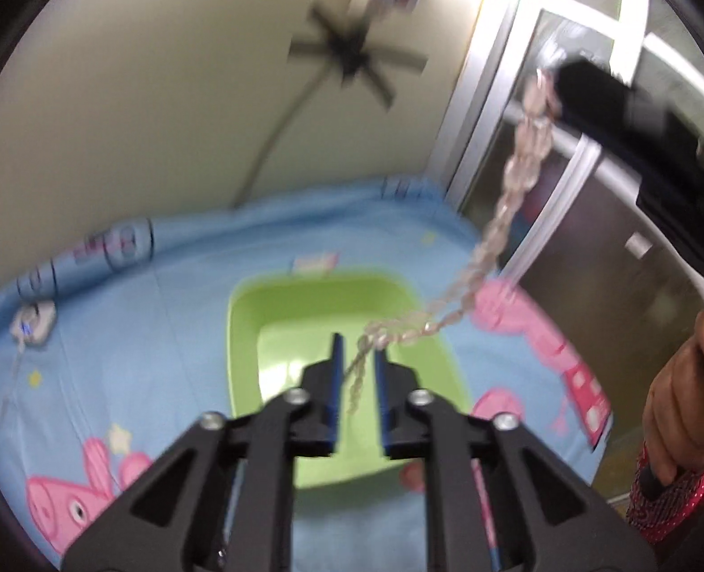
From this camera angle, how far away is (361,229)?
0.403 meters

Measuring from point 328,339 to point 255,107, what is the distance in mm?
273

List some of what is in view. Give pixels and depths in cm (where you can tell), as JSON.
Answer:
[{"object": "green tray", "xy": [246, 319], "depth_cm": 22.7}, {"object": "pale bead necklace", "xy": [509, 211]}, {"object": "glazed sliding door", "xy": [577, 185], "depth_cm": 30.3}]

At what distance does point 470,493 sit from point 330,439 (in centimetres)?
4.1

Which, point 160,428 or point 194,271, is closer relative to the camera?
point 160,428

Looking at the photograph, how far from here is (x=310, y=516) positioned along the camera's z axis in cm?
15.3

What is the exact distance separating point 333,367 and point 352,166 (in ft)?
1.264

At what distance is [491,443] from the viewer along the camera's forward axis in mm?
61

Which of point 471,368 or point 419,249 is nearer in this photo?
point 471,368

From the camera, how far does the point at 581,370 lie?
301 mm

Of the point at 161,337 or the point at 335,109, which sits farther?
the point at 335,109

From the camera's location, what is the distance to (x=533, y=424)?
23.4 cm

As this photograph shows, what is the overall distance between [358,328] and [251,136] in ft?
0.848

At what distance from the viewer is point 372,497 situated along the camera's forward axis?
0.172 m

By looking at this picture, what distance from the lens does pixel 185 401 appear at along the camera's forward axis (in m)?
0.192

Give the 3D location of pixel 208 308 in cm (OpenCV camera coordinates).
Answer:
(-15.0, 2.4, 26.0)

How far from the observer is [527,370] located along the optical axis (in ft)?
0.930

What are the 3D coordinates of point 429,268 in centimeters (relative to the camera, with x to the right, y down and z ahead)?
(11.0, -2.4, 37.9)
